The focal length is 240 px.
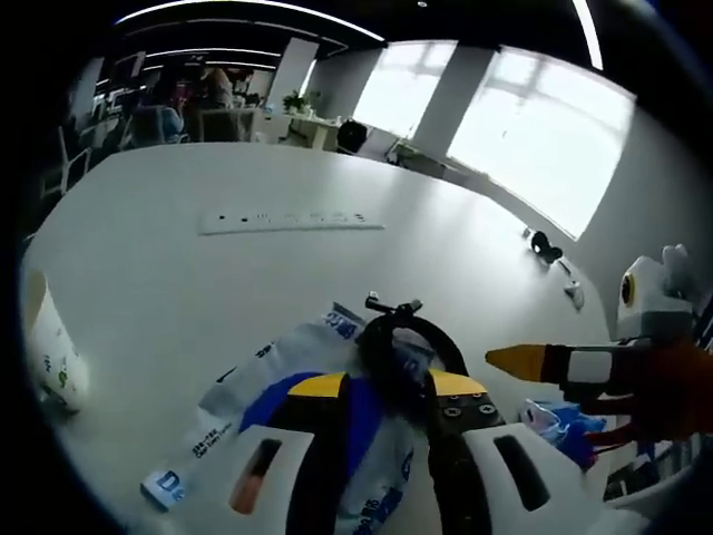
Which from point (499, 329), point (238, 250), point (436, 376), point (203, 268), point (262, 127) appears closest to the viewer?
point (436, 376)

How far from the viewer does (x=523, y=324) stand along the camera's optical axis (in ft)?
1.07

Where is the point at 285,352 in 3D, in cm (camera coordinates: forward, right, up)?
(15.2, -6.6, -5.5)

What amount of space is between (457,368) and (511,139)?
8.520ft

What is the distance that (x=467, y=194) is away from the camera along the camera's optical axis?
48.20 inches

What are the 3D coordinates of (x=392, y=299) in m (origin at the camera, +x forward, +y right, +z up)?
(0.262, 0.015, -0.027)

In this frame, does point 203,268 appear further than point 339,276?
No

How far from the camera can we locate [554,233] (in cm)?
171.0

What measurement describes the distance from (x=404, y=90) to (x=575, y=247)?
3131mm

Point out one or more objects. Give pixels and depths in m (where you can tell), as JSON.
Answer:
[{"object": "black ring-shaped strap", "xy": [407, 346]}, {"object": "paper cup", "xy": [50, 357]}, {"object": "white tabletop", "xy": [223, 279], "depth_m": 0.190}]

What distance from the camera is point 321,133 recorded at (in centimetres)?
310.9

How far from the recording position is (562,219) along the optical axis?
65.53 inches

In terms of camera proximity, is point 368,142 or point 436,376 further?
point 368,142

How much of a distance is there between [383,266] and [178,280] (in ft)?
0.80

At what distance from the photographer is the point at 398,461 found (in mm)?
119

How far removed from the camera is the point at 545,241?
2.681 ft

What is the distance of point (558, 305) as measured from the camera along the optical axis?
469 mm

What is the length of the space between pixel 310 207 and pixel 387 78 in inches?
161.72
